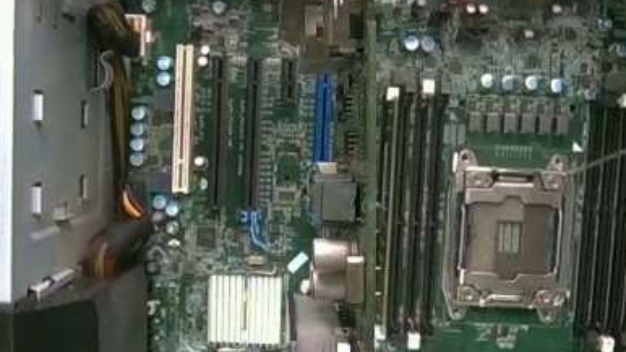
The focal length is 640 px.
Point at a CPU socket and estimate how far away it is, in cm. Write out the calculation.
Location: (510, 216)
Edge pixels: (504, 306), (511, 168)
Size in the image = sqrt((511 - 504)^2 + (306 - 168)^2) = 138 px
Real size ≈ 8.3 cm
Distance = focal length * real size / size in the image = 640 * 8.3 / 138 = 38.5 cm
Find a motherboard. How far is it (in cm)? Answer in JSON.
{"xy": [521, 112], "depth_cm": 37.9}
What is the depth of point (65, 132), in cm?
29.9
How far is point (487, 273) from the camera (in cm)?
38.4
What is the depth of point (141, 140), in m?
0.380
